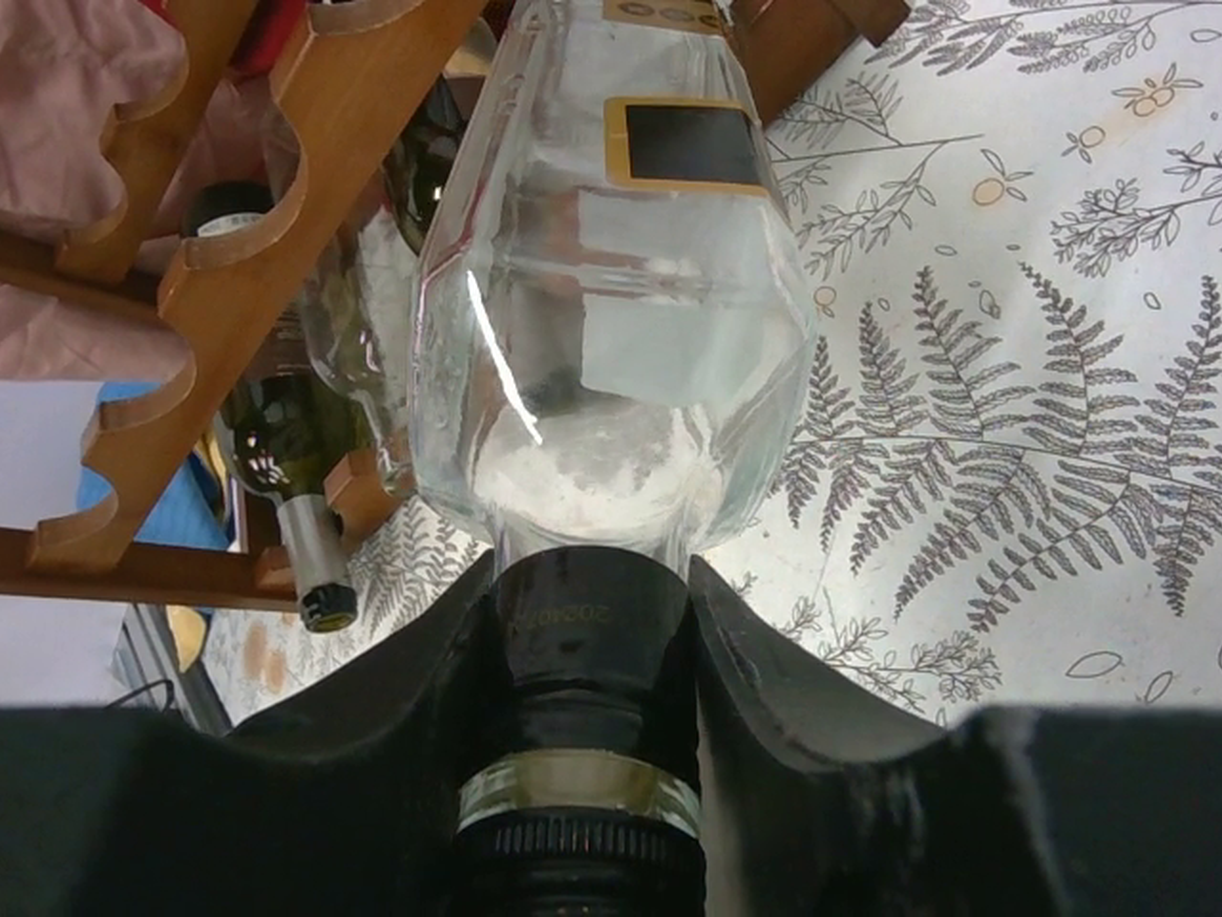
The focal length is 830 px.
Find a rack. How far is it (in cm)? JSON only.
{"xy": [371, 46], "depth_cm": 23.1}
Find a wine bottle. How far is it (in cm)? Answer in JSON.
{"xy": [287, 425], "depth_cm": 44.9}
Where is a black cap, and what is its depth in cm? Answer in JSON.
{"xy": [333, 600], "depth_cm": 41.6}
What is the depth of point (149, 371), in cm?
55.1
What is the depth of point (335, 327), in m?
0.41
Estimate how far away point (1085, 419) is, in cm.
20.5
